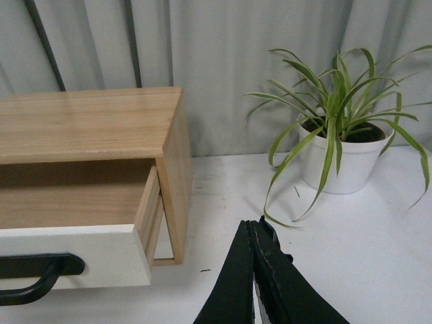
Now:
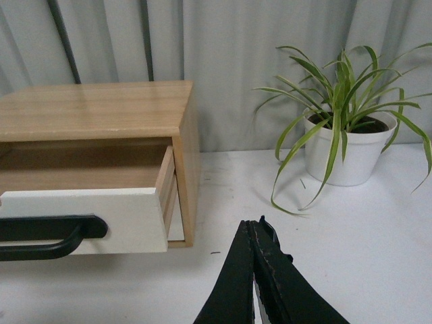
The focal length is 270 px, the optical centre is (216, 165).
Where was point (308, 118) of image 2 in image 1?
[302, 124]
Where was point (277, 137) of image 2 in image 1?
[271, 141]
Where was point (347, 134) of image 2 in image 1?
[342, 143]
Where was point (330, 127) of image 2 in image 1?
[325, 135]
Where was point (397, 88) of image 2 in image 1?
[395, 93]
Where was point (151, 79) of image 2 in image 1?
[139, 84]
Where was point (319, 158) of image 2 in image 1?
[314, 165]
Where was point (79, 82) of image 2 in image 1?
[62, 87]
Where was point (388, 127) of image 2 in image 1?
[384, 134]
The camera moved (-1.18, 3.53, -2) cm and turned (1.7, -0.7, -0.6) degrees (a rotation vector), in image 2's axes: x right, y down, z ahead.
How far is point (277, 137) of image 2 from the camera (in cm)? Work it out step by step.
In image 1: (271, 141)
Lens distortion: small
Without the rotation = (271, 141) rotated by (-1.7, 0.7, 0.6) degrees = (275, 150)
Shift in y = 150 - 137 = 13 px
Pixels from centre = 150 - 165 = -15 px
Depth = (focal length * move down - pixels from centre * move ahead) / shift = (270 * 3.53 - (-15) * (-2)) / 13 = (953.1 - 30) / 13 = 923.1 / 13 = 71.0 cm
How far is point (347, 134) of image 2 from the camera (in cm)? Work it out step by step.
In image 1: (342, 143)
Lens distortion: small
Without the rotation = (342, 143) rotated by (-1.7, 0.7, 0.6) degrees = (346, 152)
Shift in y = 152 - 134 = 18 px
Pixels from centre = 152 - 165 = -13 px
Depth = (focal length * move down - pixels from centre * move ahead) / shift = (270 * 3.53 - (-13) * (-2)) / 18 = (953.1 - 26) / 18 = 927.1 / 18 = 51.5 cm
